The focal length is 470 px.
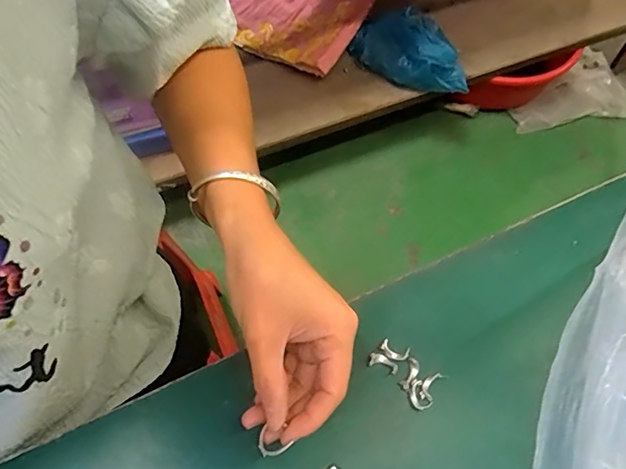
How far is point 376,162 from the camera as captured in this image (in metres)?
1.28

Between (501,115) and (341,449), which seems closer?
(341,449)

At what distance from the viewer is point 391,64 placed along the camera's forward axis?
1082 millimetres

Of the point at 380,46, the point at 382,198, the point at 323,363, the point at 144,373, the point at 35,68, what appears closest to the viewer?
the point at 35,68

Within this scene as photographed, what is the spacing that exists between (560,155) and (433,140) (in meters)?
0.34

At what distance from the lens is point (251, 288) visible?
0.26m

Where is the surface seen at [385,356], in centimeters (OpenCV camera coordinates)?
(4.8, 8.0, 30.9)

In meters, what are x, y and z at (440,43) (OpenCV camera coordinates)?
(0.279, -0.415, 1.032)

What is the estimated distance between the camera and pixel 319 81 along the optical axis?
1.10 m

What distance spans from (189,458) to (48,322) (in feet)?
0.39

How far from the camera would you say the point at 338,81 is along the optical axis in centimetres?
111.5

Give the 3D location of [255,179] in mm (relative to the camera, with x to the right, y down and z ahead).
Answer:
(-36, -35, 302)

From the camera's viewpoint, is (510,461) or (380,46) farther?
(380,46)

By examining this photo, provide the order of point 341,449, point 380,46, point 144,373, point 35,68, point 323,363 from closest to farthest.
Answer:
1. point 35,68
2. point 323,363
3. point 341,449
4. point 144,373
5. point 380,46

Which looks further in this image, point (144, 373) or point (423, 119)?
point (423, 119)

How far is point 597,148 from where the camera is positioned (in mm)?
1249

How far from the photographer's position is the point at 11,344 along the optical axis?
21.8 cm

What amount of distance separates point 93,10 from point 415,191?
1.09m

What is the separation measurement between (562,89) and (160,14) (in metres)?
1.39

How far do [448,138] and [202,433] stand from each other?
1.16m

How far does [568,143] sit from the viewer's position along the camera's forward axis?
4.149 feet

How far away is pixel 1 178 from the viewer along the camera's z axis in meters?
0.19

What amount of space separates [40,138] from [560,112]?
139.5 centimetres
